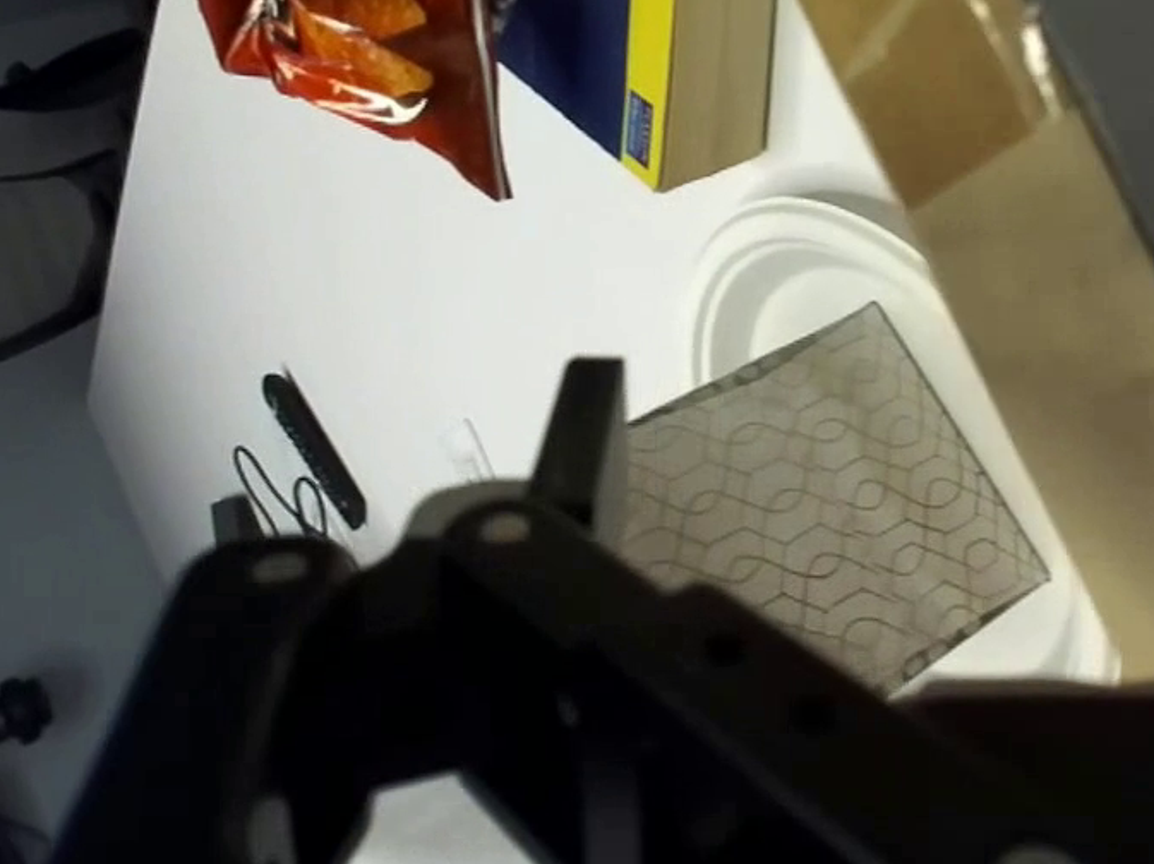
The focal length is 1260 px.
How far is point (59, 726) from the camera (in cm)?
256.4
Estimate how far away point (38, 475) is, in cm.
266.9
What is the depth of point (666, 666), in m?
0.09
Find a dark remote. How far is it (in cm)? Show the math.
Location: (294, 414)
Edge pixels: (269, 374), (363, 526)
Apparent size = √((363 − 269)² + (526 − 374)²) = 179 px
True size ≈ 17.6 cm
Distance = focal length × true size / apparent size = 1260 × 17.6 / 179 = 123.9 cm
